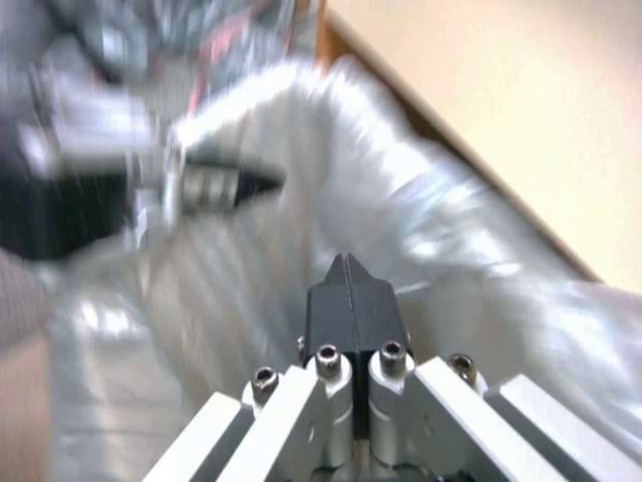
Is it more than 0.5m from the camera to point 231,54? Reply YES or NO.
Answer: YES
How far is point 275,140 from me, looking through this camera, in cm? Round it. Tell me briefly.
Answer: In camera coordinates, point 275,140 has a depth of 19cm.
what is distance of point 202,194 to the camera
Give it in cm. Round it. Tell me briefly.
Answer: Point 202,194 appears at a camera distance of 16cm.
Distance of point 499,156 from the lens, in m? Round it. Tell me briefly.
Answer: Point 499,156 appears at a camera distance of 0.27m.
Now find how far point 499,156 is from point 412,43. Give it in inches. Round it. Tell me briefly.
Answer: The Euclidean distance from point 412,43 to point 499,156 measures 4in.
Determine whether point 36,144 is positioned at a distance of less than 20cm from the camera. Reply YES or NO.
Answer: YES
